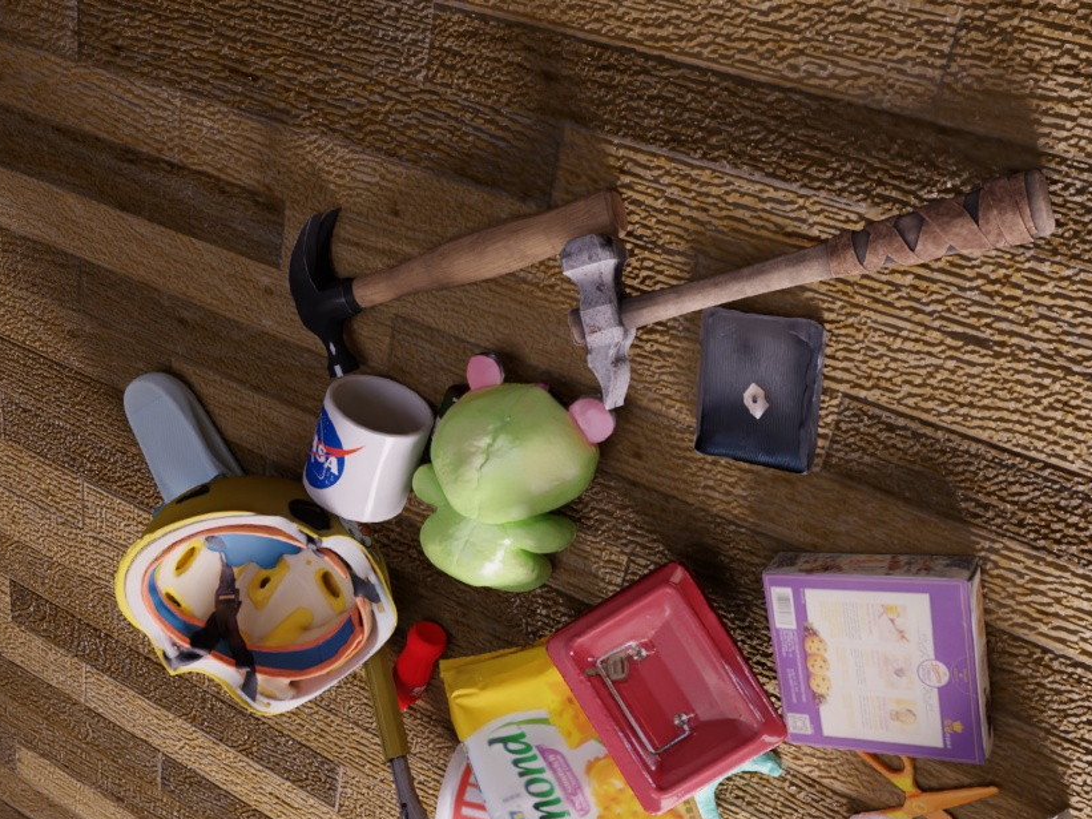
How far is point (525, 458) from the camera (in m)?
0.920
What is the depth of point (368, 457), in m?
0.998
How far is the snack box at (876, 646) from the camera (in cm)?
88.2
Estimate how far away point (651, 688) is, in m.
0.874
